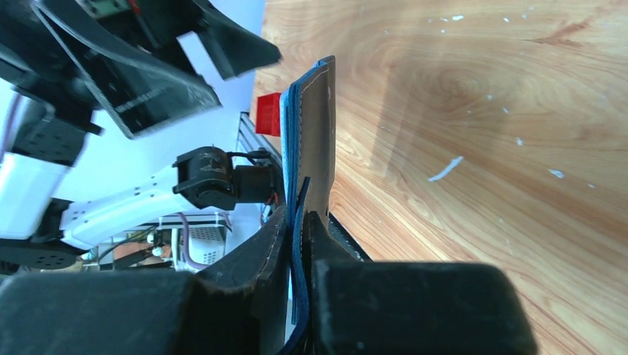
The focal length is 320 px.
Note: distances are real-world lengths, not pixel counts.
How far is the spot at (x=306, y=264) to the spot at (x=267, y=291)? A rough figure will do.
0.02 metres.

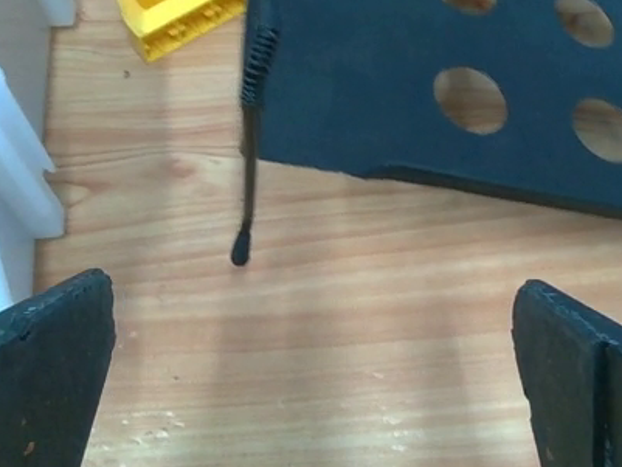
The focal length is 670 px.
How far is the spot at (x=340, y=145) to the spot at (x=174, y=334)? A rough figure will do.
0.09 metres.

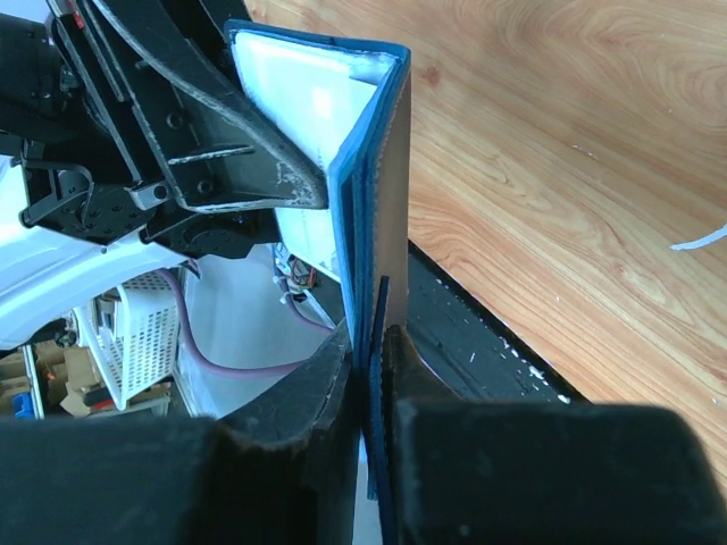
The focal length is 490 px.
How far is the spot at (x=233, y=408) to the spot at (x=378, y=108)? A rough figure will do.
0.69 metres.

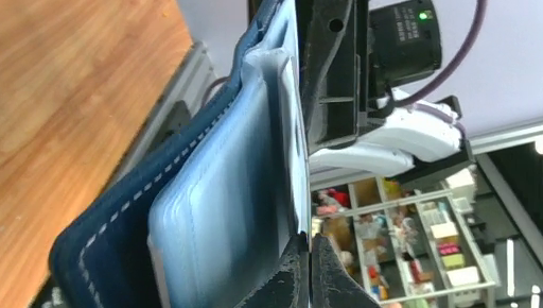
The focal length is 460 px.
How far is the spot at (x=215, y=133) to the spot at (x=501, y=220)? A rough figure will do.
5.04 metres.

